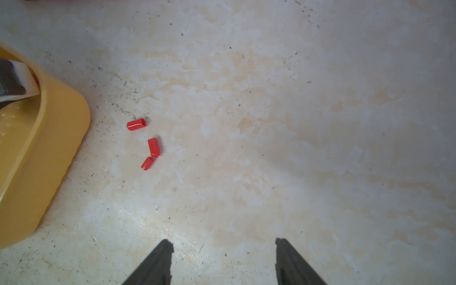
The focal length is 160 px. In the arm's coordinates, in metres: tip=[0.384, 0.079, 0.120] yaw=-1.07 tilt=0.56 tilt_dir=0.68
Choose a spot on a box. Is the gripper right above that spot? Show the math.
Box: pixel (49, 138)
Going straight down, the gripper lands at: (235, 200)
Offset right in the picture: about -0.203 m
Offset up in the picture: about 0.068 m
Picture right, in the arm's axes = (cos(yaw), sin(yaw)) = (cos(-1.07), sin(-1.07)) = (0.480, -0.877)
Picture up, in the arm's axes = (-sin(yaw), cos(yaw)) = (0.877, 0.480)
Move = offset right * picture right + offset up * picture up = -0.203 * (0.480, -0.877) + 0.068 * (0.877, 0.480) = (-0.038, 0.211) m
New position = tip + move = (0.384, 0.079) + (-0.038, 0.211) = (0.346, 0.290) m
Distance to move = sqrt((-0.038)^2 + 0.211^2) = 0.214 m
Lined up (within 0.02 m)? 0.214 >= 0.02, so no
